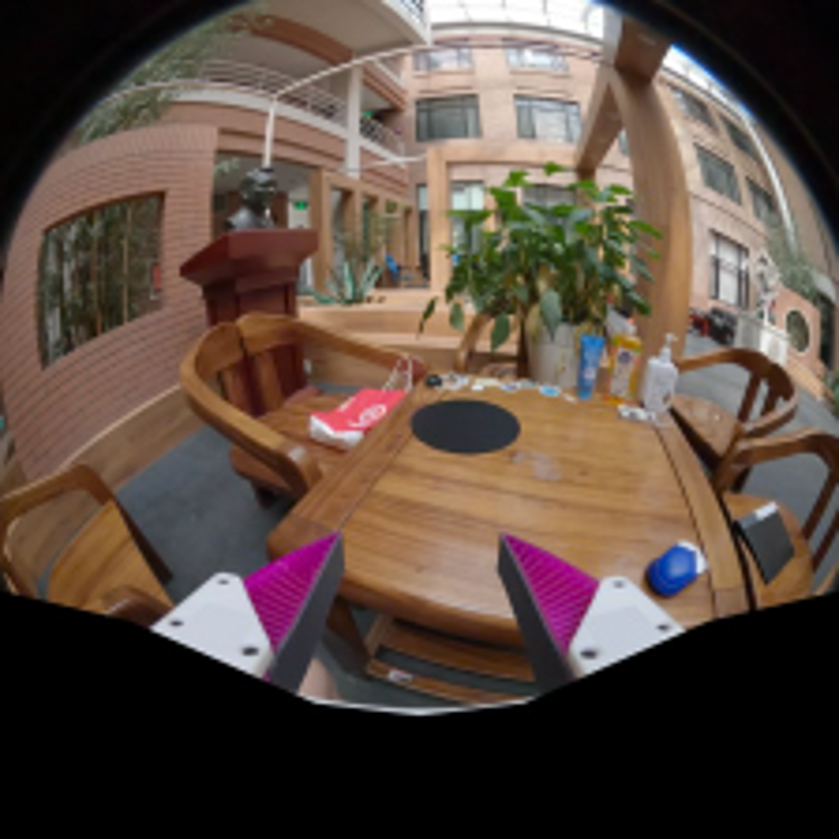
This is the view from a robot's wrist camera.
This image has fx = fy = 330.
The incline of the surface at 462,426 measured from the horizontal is 1 degree.
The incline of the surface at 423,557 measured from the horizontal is 0 degrees.
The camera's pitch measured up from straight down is 61 degrees.
